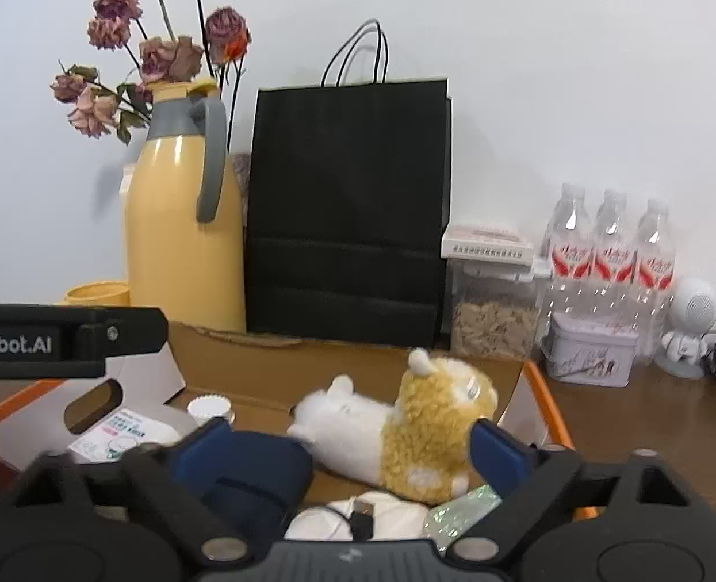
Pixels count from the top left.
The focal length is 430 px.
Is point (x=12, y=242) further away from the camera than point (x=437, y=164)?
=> yes
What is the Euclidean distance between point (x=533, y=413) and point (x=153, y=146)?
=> 442 millimetres
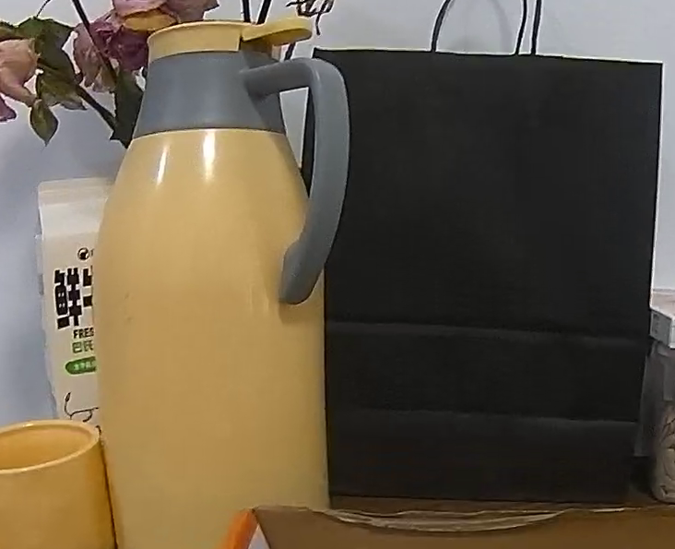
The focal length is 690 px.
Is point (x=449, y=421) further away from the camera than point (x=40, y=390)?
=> no
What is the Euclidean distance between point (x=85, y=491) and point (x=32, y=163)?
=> 394 millimetres
